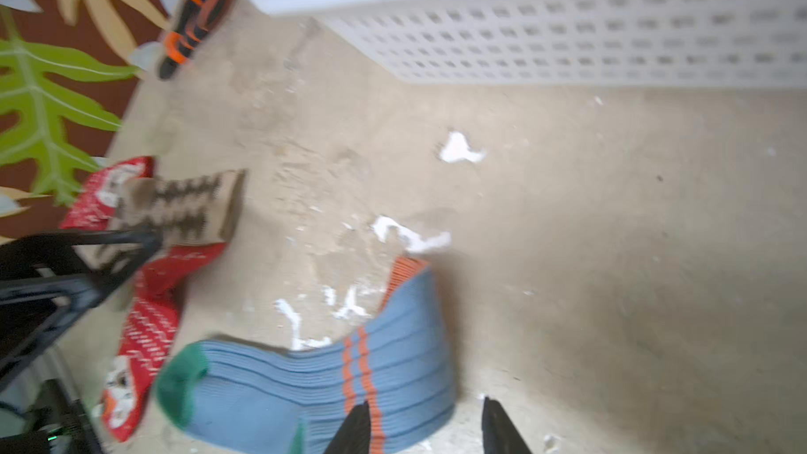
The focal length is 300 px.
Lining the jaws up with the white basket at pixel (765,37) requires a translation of 12.2cm right and 10.4cm up.
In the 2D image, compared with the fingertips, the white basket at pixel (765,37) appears higher.
